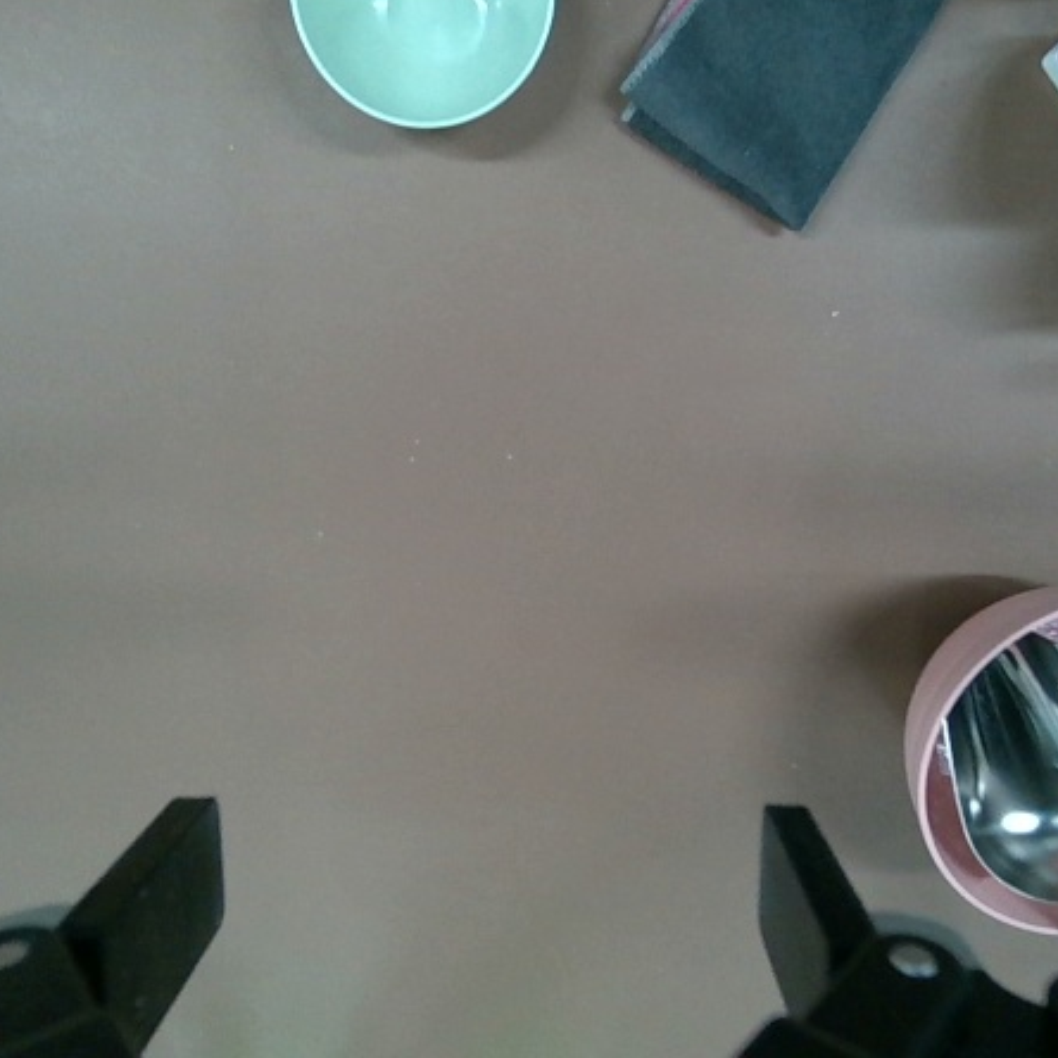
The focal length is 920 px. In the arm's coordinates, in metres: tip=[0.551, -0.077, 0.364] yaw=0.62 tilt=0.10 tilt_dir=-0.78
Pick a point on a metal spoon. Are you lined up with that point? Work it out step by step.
Metal spoon: pixel (1054, 795)
Going straight down, the gripper lands at: (522, 458)
Gap right in the image ≈ 0.286 m
Gap up in the image ≈ -0.178 m
Image right, in the arm's axes = (cos(yaw), sin(yaw)) = (cos(0.62), sin(0.62)) = (0.814, 0.581)
Image up, in the arm's axes = (-sin(yaw), cos(yaw)) = (-0.581, 0.814)
Move = gap right × image right + gap up × image up = 0.286 × (0.814, 0.581) + (-0.178) × (-0.581, 0.814) = (0.336, 0.021) m
Goal = tip + move = (0.551, -0.077) + (0.336, 0.021) = (0.887, -0.056) m
Distance to move = √(0.336² + 0.021²) = 0.337 m
Lined up (within 0.02 m)? 0.337 ≥ 0.02, so no
